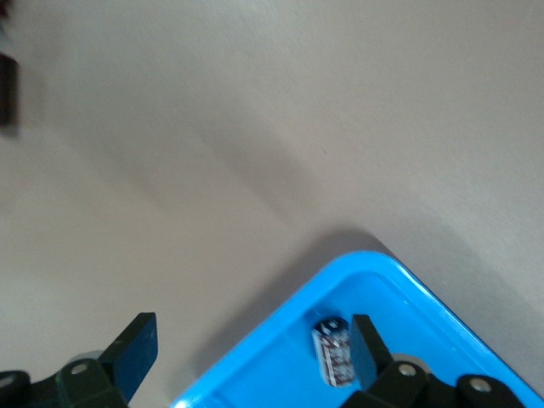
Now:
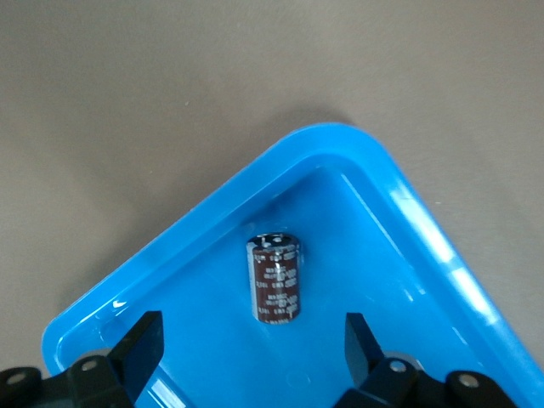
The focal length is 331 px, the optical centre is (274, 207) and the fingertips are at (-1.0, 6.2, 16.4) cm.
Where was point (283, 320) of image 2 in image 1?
[347, 383]
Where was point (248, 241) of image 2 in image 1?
[313, 329]
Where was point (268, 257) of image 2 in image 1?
[329, 341]
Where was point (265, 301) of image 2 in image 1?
[331, 371]
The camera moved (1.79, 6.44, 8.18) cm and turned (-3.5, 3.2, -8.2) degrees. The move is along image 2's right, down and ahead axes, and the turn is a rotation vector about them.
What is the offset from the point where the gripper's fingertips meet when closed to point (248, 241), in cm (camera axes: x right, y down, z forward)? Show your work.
Same point in image 1: (313, 329)
Lens distortion: small
Without the rotation = (313, 329) rotated by (3.5, -3.2, 8.2) degrees = (278, 309)
Shift in y = 309 − 241 = 68 px
Pixels from centre = 309 − 207 = 102 px
Depth = (focal length × move down − pixels from centre × move ahead) / shift = (331 × 6.44 − 102 × 8.18) / 68 = (2131.64 − 834.36) / 68 = 1297.28 / 68 = 19.1 cm
Right of the camera = (x − centre x) × depth / focal length = (248 − 274) × 19.1 / 331 = -1.5 cm
Down from the camera = (y − centre y) × depth / focal length = (241 − 207) × 19.1 / 331 = 2.0 cm
From the fingertips = (right, down, depth) − fingertips = (-1.5, 2.0, 19.1) − (-1.0, 6.2, 16.4) = (-0.5, -4.2, 2.7) cm
Between the fingers? no
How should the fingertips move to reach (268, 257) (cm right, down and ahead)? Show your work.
Same point in image 1: (329, 341)
Lens distortion: small
Without the rotation = (329, 341) rotated by (3.5, -3.2, 8.2) degrees = (292, 322)
Shift in y = 322 − 257 = 65 px
Pixels from centre = 322 − 207 = 115 px
Depth = (focal length × move down − pixels from centre × move ahead) / shift = (331 × 6.44 − 115 × 8.18) / 65 = (2131.64 − 940.7) / 65 = 1190.94 / 65 = 18.3 cm
Right of the camera = (x − centre x) × depth / focal length = (268 − 274) × 18.3 / 331 = -0.3 cm
Down from the camera = (y − centre y) × depth / focal length = (257 − 207) × 18.3 / 331 = 2.8 cm
From the fingertips = (right, down, depth) − fingertips = (-0.3, 2.8, 18.3) − (-1.0, 6.2, 16.4) = (0.7, -3.4, 1.9) cm
Between the fingers? no
